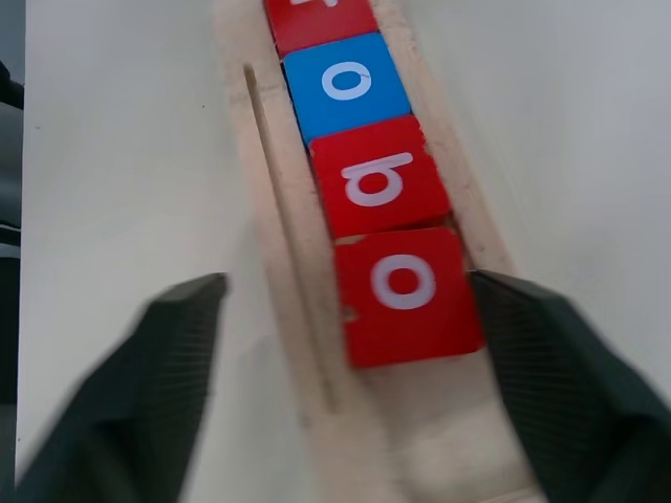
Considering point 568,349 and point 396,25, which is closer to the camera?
point 568,349

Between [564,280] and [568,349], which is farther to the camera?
[564,280]

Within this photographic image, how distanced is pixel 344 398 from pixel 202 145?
101mm

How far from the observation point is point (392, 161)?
4.39 inches

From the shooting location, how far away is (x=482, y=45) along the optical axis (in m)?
0.145

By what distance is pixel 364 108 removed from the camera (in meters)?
0.118

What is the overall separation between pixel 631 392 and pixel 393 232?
0.191 ft

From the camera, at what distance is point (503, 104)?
5.33 inches

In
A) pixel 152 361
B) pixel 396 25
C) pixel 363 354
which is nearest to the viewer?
pixel 152 361

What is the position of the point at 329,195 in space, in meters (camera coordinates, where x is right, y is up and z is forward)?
(0.000, 0.015, 0.110)

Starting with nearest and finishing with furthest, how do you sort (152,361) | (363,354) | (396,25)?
1. (152,361)
2. (363,354)
3. (396,25)

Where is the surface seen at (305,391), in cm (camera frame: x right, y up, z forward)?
(-0.6, -3.4, 10.1)

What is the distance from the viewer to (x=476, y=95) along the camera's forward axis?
13.7cm

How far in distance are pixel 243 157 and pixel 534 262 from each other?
0.090m

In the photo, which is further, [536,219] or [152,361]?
[536,219]

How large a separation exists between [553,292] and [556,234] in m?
0.049

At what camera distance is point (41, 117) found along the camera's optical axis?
0.163 metres

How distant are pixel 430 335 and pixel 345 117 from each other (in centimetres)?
6.5

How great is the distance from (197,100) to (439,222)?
10.3cm

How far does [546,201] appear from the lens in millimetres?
122

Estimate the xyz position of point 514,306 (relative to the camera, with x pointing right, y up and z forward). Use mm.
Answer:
(35, -11, 79)

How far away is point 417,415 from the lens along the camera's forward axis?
0.102 metres

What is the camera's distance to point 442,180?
11.8 centimetres
